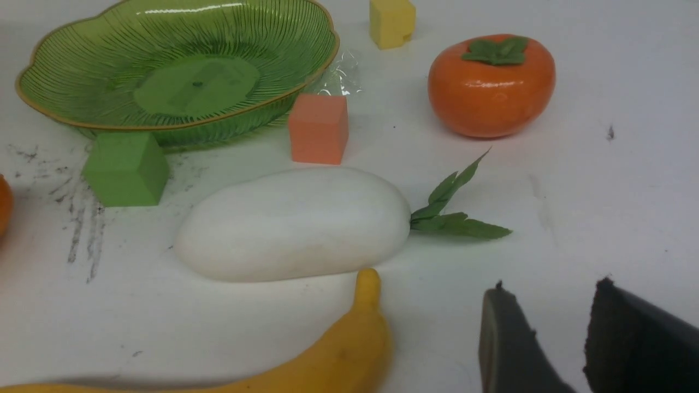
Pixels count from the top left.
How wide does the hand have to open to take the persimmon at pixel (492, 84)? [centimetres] ~8.5 centimetres.
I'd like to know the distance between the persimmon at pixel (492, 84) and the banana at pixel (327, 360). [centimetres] ~20.9 centimetres.
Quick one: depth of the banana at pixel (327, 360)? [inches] ~8.6 inches.
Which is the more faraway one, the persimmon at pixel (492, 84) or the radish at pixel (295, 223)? The persimmon.
